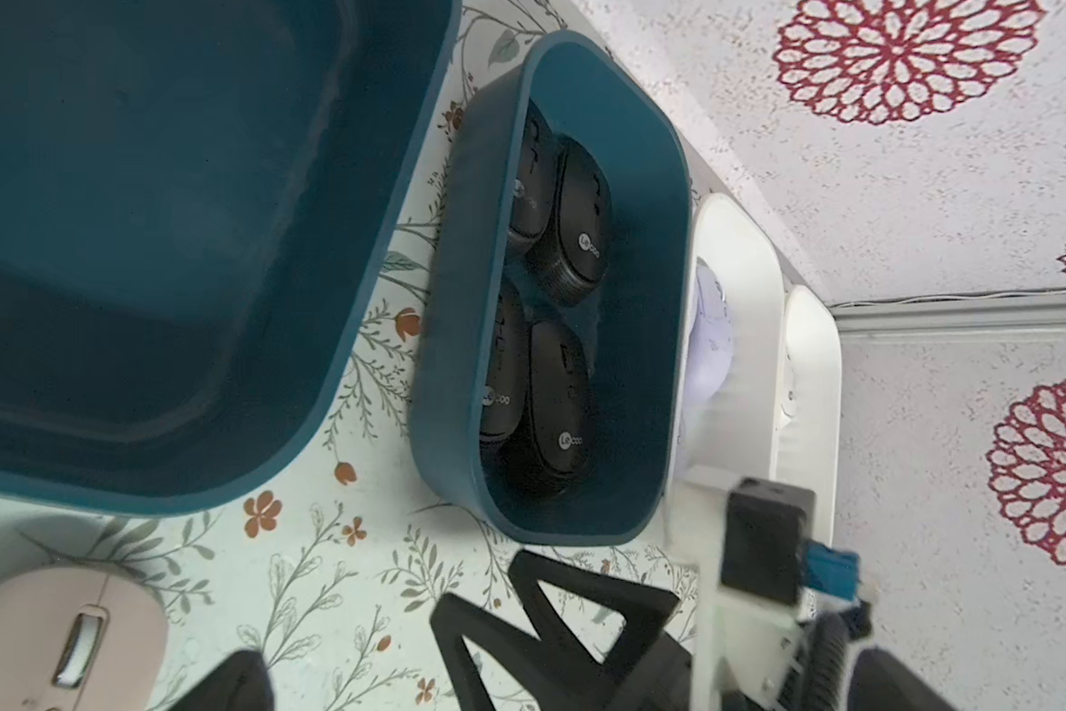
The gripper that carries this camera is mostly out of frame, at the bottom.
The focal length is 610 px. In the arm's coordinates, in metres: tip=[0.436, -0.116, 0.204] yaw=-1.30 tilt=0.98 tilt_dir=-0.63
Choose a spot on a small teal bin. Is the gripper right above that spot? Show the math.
Small teal bin: pixel (625, 322)
Spot straight below the gripper: (158, 512)
Offset right in the image ≈ 0.257 m
Offset up in the image ≈ 0.081 m
Image right, in the arm's axes = (cos(yaw), sin(yaw)) = (cos(-1.30), sin(-1.30)) = (0.267, -0.964)
Image up, in the arm's axes = (-sin(yaw), cos(yaw)) = (0.964, 0.267)
Move = offset right · image right + offset up · image up = 0.257 · (0.267, -0.964) + 0.081 · (0.964, 0.267) = (0.147, -0.226) m
Target = tip + move = (0.436, -0.116) + (0.147, -0.226) = (0.583, -0.342) m
Distance to move = √(0.147² + (-0.226)²) = 0.270 m
Lined up (within 0.02 m)? 0.270 ≥ 0.02, so no
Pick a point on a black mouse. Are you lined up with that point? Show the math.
Black mouse: pixel (547, 455)
Spot straight below the gripper: (158, 512)
Offset right in the image ≈ 0.181 m
Offset up in the image ≈ 0.006 m
Image right, in the arm's axes = (cos(yaw), sin(yaw)) = (cos(-1.30), sin(-1.30)) = (0.267, -0.964)
Image up, in the arm's axes = (-sin(yaw), cos(yaw)) = (0.964, 0.267)
Move = offset right · image right + offset up · image up = 0.181 · (0.267, -0.964) + 0.006 · (0.964, 0.267) = (0.054, -0.173) m
Target = tip + move = (0.436, -0.116) + (0.054, -0.173) = (0.490, -0.289) m
Distance to move = √(0.054² + (-0.173)²) = 0.181 m
Lined up (within 0.02 m)? 0.181 ≥ 0.02, so no
